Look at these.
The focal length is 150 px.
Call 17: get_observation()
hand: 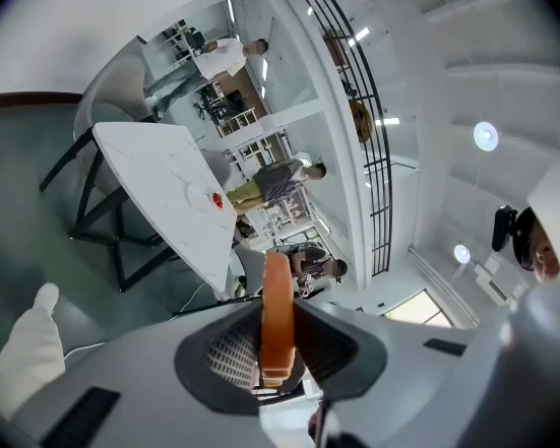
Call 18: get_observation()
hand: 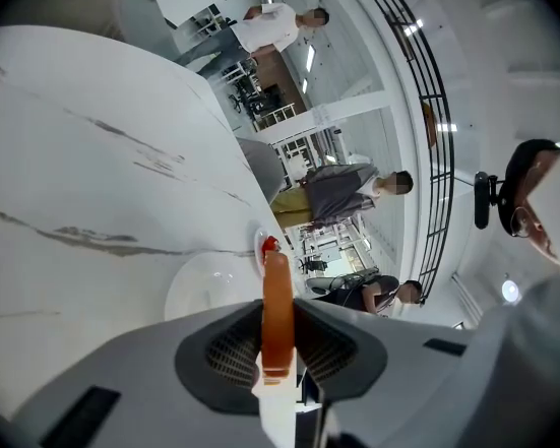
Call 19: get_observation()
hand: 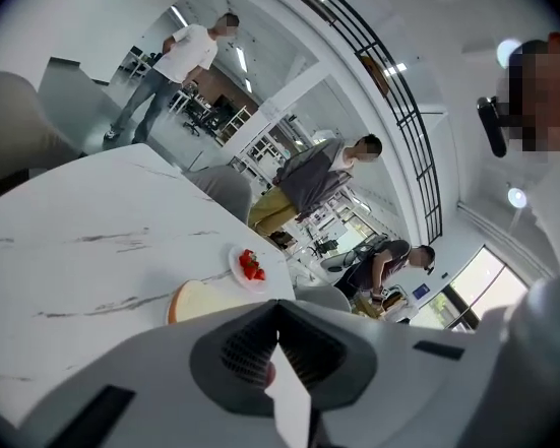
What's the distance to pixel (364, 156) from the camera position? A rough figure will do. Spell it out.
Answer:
Four feet
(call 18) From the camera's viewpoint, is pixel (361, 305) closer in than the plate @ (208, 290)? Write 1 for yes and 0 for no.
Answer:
0
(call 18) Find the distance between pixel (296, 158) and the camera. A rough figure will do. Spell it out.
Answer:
Seven feet
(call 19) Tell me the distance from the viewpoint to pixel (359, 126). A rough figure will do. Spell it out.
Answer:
Six feet
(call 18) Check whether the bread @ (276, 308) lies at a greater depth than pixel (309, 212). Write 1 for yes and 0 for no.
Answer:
0
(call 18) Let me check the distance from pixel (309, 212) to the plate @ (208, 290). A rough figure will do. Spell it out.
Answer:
Four feet
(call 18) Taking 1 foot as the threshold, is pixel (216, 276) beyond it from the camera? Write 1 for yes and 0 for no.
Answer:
0
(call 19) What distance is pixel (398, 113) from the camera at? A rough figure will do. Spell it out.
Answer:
Six feet
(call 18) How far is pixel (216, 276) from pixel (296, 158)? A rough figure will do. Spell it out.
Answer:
Seven feet
